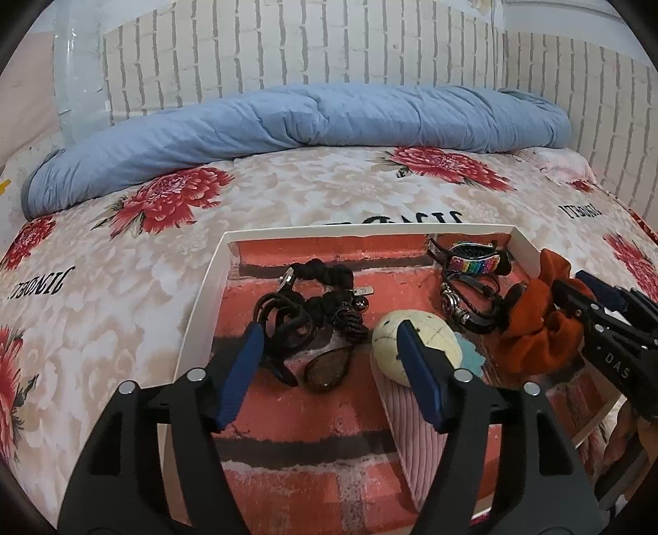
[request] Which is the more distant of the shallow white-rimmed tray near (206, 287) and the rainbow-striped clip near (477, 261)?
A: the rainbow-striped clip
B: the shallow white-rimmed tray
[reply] A
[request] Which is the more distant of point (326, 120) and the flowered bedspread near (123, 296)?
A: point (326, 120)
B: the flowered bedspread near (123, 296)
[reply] A
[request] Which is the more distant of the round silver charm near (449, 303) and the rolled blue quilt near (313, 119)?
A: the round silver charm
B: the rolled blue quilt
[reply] B
